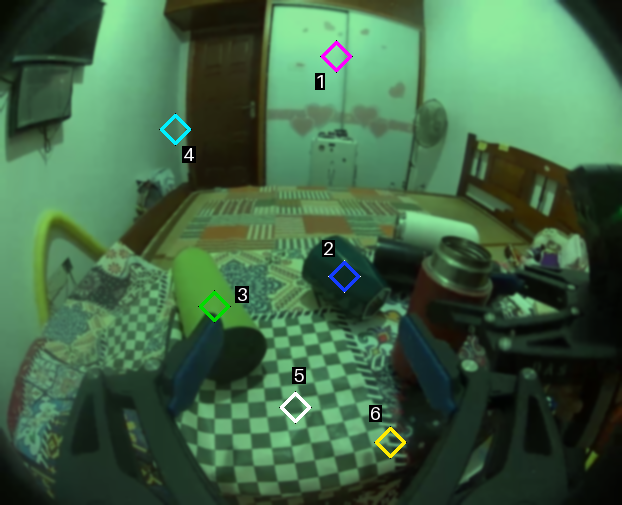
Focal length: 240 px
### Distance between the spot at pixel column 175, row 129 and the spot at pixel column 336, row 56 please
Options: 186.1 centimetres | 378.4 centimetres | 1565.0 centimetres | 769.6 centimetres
186.1 centimetres

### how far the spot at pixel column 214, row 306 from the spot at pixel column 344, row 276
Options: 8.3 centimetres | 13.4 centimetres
13.4 centimetres

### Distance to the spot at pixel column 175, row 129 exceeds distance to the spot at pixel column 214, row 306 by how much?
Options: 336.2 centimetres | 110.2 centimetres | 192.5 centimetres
192.5 centimetres

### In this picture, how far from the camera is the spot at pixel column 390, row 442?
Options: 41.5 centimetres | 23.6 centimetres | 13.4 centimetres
13.4 centimetres

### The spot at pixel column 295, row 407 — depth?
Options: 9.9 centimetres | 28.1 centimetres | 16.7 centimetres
16.7 centimetres

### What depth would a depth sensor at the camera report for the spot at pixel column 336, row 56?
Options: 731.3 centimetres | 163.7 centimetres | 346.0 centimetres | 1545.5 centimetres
163.7 centimetres

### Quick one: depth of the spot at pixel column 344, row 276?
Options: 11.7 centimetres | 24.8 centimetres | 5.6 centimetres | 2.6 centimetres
24.8 centimetres

